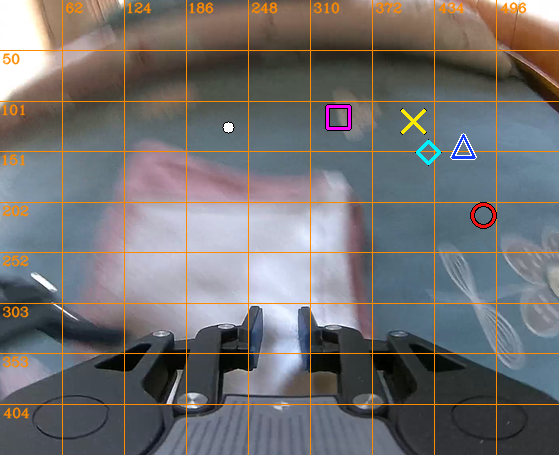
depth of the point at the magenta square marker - 413mm
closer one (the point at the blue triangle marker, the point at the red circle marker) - the point at the red circle marker
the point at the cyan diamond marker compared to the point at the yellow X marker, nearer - the point at the cyan diamond marker
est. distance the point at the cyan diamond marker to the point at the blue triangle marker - 61mm
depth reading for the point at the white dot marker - 440mm
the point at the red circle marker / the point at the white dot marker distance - 368mm
